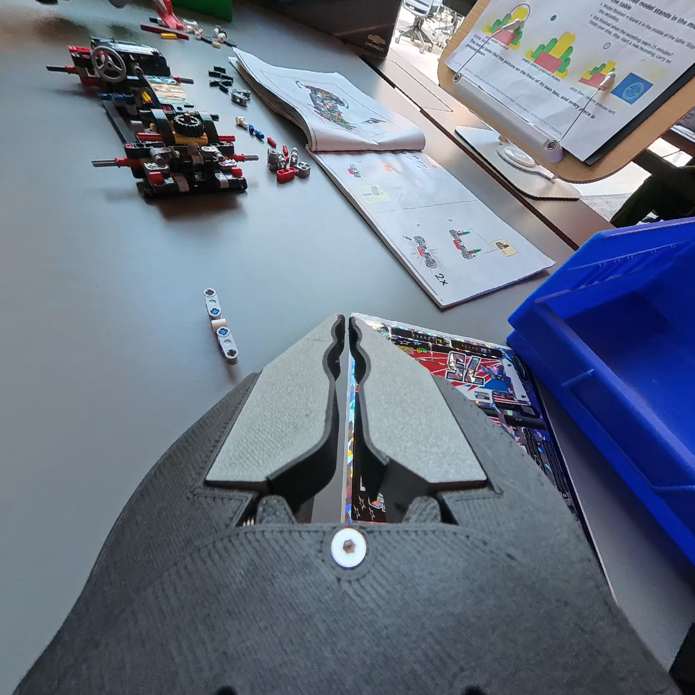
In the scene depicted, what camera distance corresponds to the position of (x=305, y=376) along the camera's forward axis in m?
0.10

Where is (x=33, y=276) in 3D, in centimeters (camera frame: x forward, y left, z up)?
(17.9, 19.3, 4.3)

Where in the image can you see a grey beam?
[220, 325]

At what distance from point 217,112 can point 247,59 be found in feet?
0.49

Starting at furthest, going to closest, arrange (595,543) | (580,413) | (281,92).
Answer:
1. (281,92)
2. (580,413)
3. (595,543)

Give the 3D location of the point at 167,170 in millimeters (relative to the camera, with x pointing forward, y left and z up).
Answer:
(234, 144, 142)

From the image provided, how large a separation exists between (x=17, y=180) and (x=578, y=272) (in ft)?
1.39

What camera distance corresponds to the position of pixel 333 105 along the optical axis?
0.43 meters

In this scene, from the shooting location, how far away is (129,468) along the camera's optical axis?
13.9 centimetres

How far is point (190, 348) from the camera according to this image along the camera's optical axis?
18.0 cm

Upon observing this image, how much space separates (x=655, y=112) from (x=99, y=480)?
618 millimetres

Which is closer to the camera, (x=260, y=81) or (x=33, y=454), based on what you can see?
(x=33, y=454)

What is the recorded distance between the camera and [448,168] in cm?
43.2

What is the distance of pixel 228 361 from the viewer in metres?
0.17

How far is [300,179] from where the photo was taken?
0.32m

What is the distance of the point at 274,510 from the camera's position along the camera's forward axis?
0.06 metres

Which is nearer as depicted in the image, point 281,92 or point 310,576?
point 310,576

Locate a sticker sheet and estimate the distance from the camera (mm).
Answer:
(462, 361), 229 mm

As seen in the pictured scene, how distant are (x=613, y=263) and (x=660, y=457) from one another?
153 millimetres
